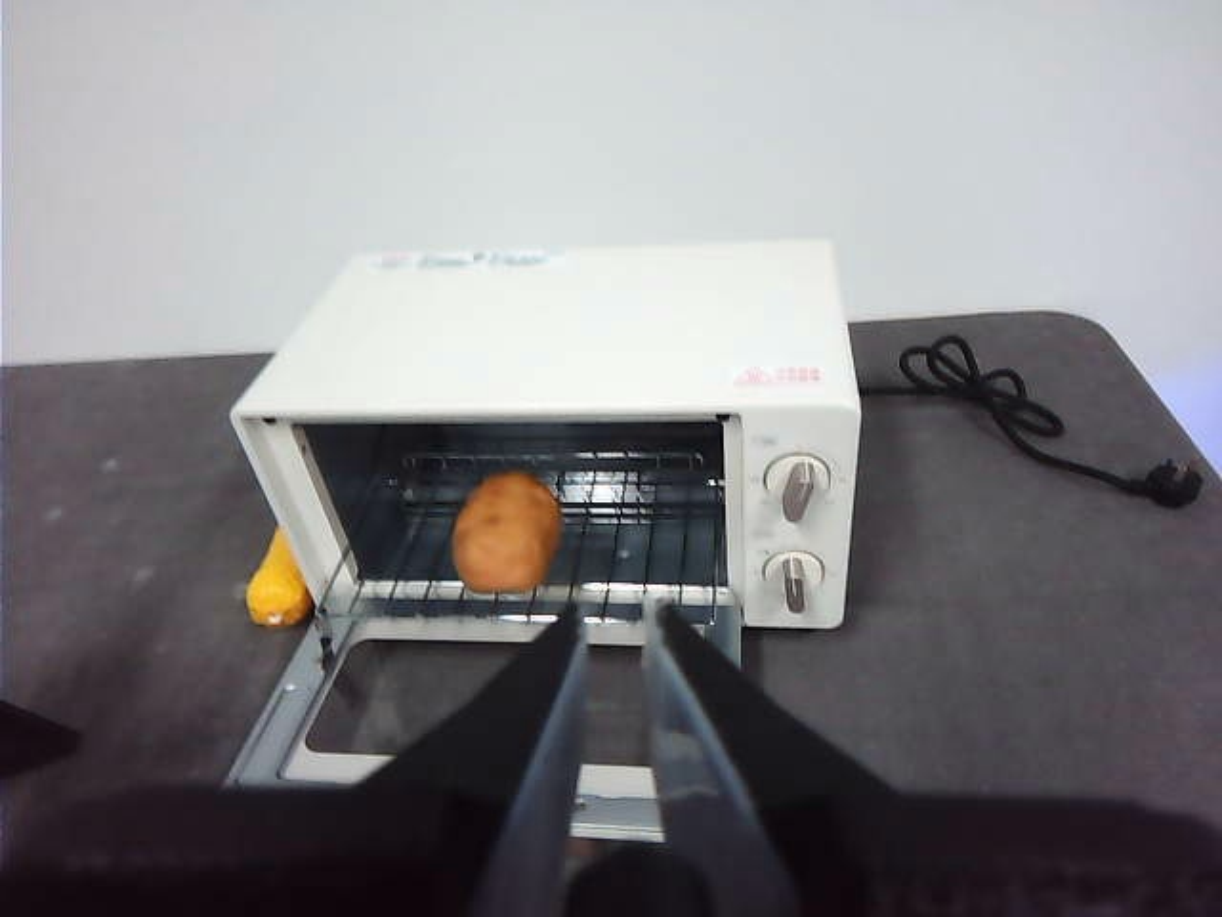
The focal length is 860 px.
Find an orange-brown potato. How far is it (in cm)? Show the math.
Location: (506, 532)
Edges: (506, 472), (506, 593)
Apparent size = 593 - 472 = 121 px
Actual size ~ 7.5 cm
Distance = focal length * actual size / apparent size = 860 * 7.5 / 121 = 53.3 cm
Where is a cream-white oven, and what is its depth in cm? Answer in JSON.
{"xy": [594, 316], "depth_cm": 55.7}
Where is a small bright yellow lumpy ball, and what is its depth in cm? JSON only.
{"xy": [275, 583], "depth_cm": 62.3}
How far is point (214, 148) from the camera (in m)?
0.83
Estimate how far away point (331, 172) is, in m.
0.84
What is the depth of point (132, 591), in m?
0.68
